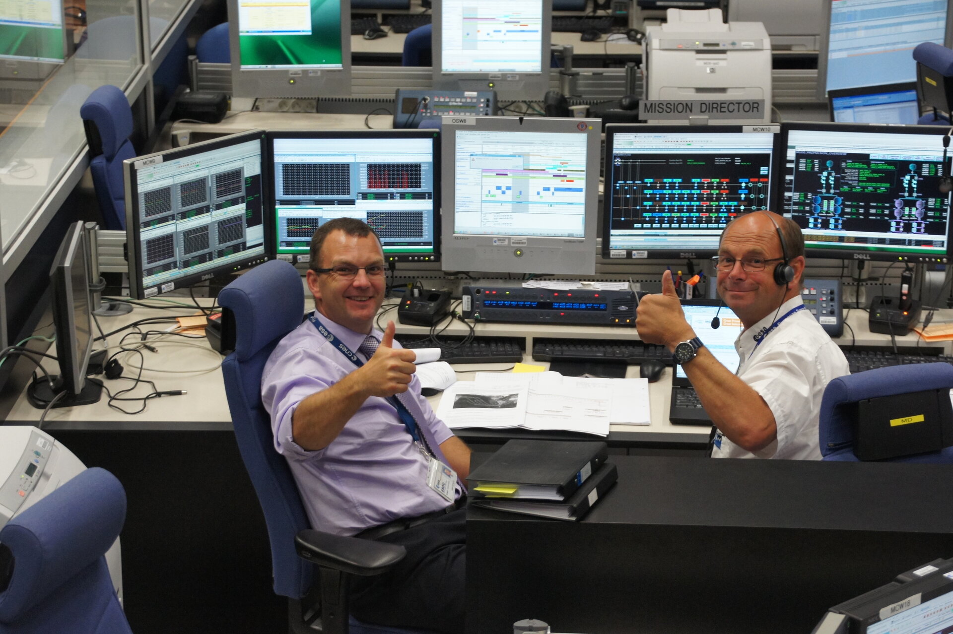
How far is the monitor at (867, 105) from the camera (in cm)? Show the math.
Opposite edges: (829, 110), (917, 101)
True size ≈ 29.2 cm
Apparent size = √((917 - 829)² + (110 - 101)²) = 88 px
Focal length ≈ 2460 px
Depth = focal length · true size / apparent size = 2460 · 29.2 / 88 = 816.3 cm
